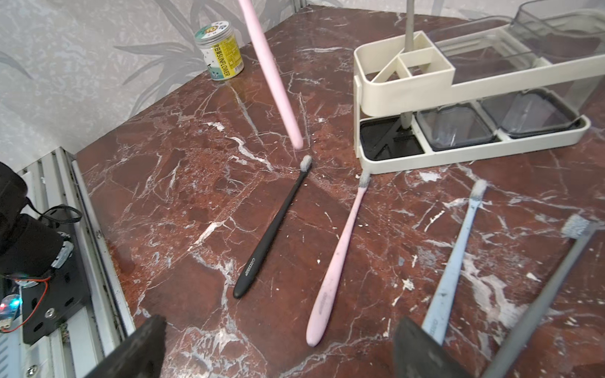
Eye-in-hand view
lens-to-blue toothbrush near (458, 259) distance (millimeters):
240
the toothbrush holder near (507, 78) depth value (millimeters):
239
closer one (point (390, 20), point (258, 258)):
point (258, 258)
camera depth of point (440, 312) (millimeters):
215
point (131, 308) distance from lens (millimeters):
260
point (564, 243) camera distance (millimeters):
243
